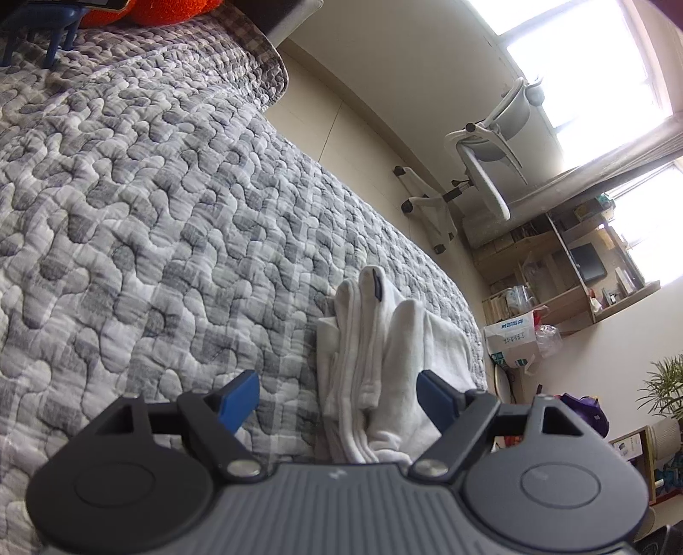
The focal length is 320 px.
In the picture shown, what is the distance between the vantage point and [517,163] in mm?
1272

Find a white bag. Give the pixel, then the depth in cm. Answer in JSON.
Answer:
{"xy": [514, 340], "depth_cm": 163.3}

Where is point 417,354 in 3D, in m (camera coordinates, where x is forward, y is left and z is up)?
(0.197, -0.052, -0.034)

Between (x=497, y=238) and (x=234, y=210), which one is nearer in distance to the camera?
(x=234, y=210)

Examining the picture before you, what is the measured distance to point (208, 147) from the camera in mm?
210

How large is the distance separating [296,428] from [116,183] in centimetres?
18.6

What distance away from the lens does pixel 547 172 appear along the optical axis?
1.866m

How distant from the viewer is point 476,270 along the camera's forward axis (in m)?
2.248

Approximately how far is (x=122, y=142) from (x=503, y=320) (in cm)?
210.6

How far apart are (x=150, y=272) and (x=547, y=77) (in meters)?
2.444

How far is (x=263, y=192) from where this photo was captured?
24.7 centimetres

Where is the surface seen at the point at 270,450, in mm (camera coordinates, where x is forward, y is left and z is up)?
(163, 37, -84)

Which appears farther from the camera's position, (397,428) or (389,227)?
(389,227)

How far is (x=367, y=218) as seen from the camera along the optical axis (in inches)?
14.59

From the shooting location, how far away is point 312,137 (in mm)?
1266

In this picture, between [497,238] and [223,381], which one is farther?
[497,238]

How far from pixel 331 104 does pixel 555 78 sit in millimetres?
1569

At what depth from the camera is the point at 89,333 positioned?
0.376 feet
